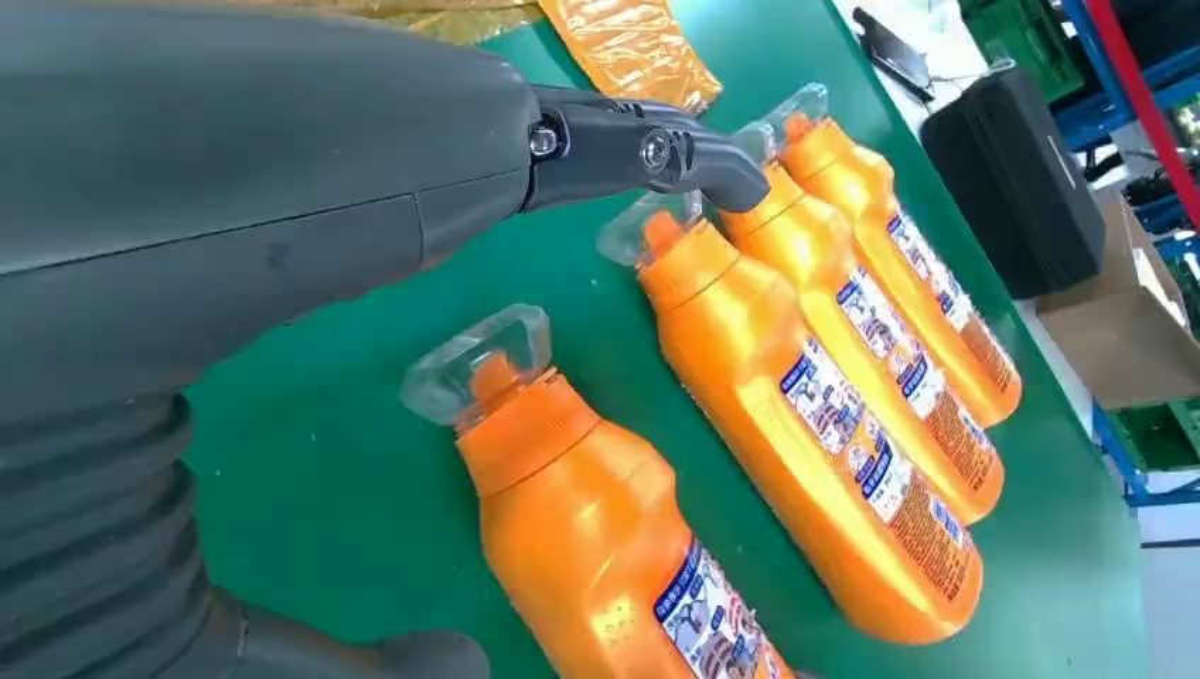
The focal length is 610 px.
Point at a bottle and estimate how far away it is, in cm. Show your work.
Position in the image: (876, 531)
Edge pixels: (639, 201), (950, 634)
Size in the image = √((950 - 639)² + (634 - 201)²) = 533 px
Physical size ≈ 28.0 cm
Distance from the camera = focal length × physical size / size in the image = 610 × 28.0 / 533 = 32.0 cm
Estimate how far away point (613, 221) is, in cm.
32.0
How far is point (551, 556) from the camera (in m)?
0.213
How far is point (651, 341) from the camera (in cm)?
32.8
